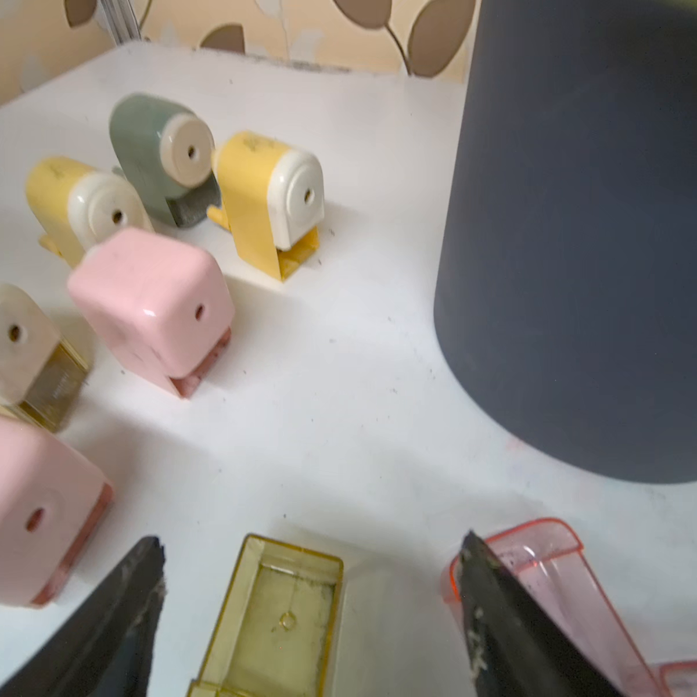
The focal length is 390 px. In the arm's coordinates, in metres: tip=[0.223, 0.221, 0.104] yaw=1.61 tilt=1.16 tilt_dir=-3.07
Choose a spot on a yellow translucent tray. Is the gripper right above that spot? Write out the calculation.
Yellow translucent tray: at (287, 616)
Spot straight below the gripper: (328, 619)
Offset right in the image ≈ -0.019 m
Offset up in the image ≈ 0.002 m
Image right, in the arm's axes = (cos(yaw), sin(yaw)) = (cos(1.61), sin(1.61)) = (-0.039, 0.999)
Image up, in the arm's axes = (-sin(yaw), cos(yaw)) = (-0.999, -0.039)
Move = offset right × image right + offset up × image up = -0.019 × (-0.039, 0.999) + 0.002 × (-0.999, -0.039) = (-0.001, -0.019) m
Target = tip + move = (0.223, 0.221) + (-0.001, -0.019) = (0.222, 0.202) m
Distance to move = √((-0.001)² + (-0.019)²) = 0.019 m
Lined up (within 0.02 m)? 0.019 < 0.02, so yes
